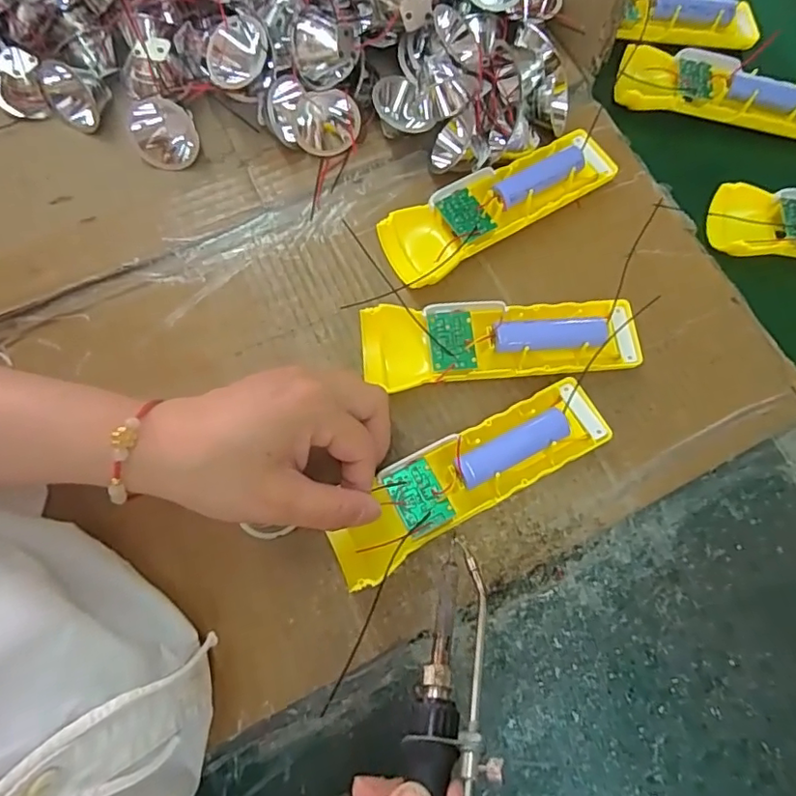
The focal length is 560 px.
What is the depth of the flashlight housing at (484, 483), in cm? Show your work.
Endpoints: (335, 555), (589, 396)
Physical size: about 15.8 cm
Apparent size = sqrt((589 - 335)^2 + (555 - 396)^2) = 300 px
Depth = focal length * physical size / apparent size = 560 * 15.8 / 300 = 29.5 cm
